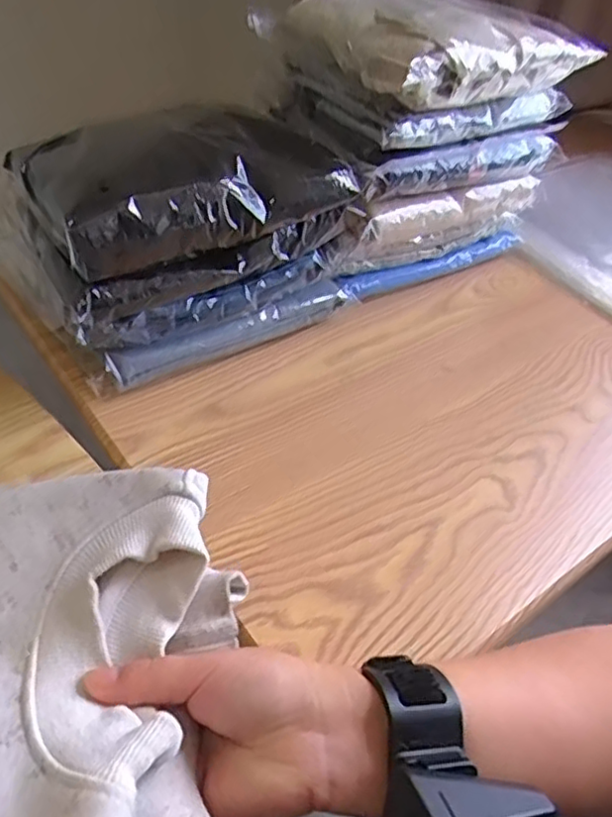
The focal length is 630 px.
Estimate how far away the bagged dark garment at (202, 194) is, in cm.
55.3
